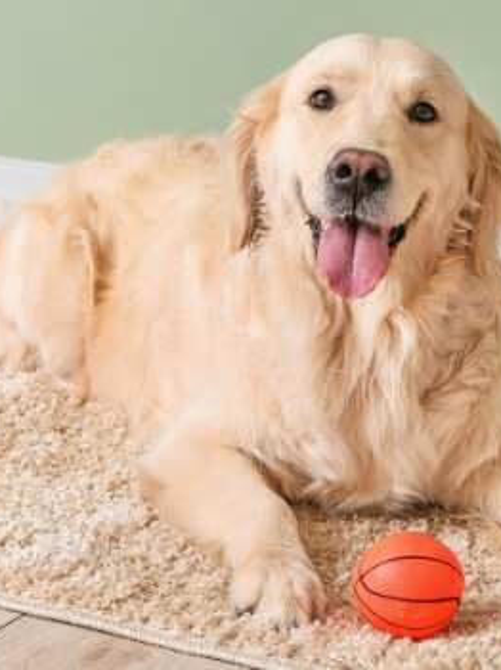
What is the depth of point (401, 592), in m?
1.95
